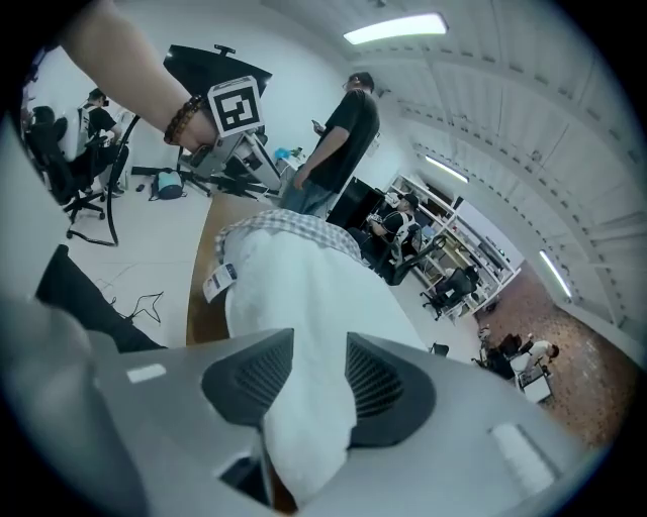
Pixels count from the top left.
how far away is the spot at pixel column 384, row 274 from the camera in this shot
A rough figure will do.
about 163 cm
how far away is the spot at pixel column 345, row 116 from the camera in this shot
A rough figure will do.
about 67 cm
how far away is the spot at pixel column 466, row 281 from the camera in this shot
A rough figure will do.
about 194 cm
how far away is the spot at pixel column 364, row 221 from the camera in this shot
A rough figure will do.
about 212 cm
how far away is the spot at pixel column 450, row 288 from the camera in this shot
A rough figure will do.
about 211 cm
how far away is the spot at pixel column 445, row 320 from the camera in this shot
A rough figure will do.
about 240 cm
